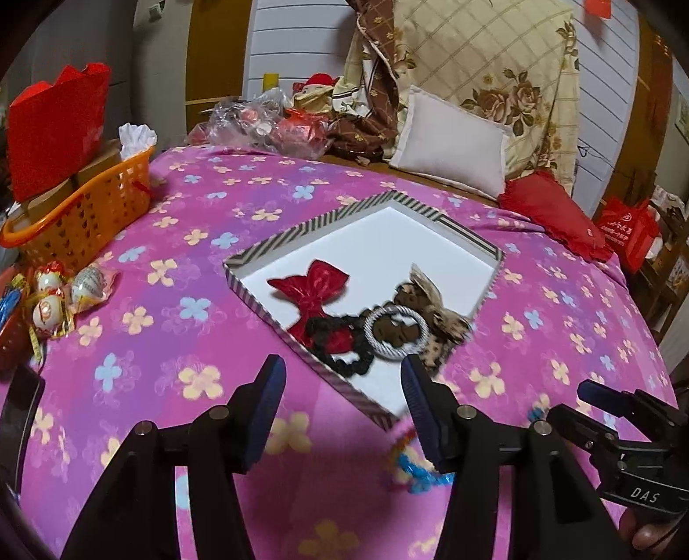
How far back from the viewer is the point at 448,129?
2.536 ft

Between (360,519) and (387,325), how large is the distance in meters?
0.172

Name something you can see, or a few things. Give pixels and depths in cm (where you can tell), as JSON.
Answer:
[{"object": "red cushion", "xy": [550, 216], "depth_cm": 59.5}, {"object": "black scrunchie", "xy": [345, 360], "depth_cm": 23.5}, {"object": "colourful bead bracelet", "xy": [414, 467]}, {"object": "orange basket", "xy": [75, 216]}, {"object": "red bow", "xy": [316, 283], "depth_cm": 27.6}, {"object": "white-grey ring", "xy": [396, 332]}]

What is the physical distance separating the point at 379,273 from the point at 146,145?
0.445m

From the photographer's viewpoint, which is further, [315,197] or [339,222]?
[315,197]

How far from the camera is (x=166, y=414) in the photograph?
17.0cm

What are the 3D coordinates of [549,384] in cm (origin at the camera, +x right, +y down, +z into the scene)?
(24.6, 12.2, 23.6)

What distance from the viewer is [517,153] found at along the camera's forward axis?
2.620ft

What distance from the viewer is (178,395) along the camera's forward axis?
186 millimetres

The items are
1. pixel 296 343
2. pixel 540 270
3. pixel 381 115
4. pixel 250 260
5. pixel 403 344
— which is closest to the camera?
pixel 296 343

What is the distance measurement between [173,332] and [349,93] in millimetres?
915

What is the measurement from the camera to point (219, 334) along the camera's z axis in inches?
9.49

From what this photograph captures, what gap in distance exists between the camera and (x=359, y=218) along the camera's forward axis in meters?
0.420

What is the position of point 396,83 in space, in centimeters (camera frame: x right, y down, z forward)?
(16.8, -64.8, 70.3)

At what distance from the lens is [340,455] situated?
174mm

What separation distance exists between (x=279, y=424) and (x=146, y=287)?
0.230 m

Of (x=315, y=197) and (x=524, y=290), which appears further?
(x=315, y=197)

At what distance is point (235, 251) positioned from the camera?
336mm
